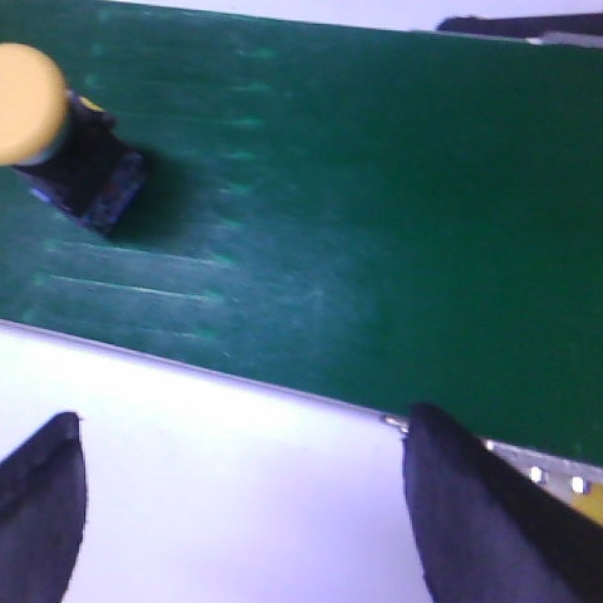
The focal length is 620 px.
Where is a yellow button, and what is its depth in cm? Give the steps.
Position in the image: (8, 91)
Edge pixels: (0, 44), (10, 163)
Size in the image = √((10 - 0)² + (163 - 44)²) = 119 px
True size ≈ 3.4 cm
Depth = focal length × true size / size in the image = 620 × 3.4 / 119 = 17.7 cm
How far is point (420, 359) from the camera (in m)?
0.225
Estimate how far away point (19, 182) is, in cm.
26.4
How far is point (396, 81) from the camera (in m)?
0.246
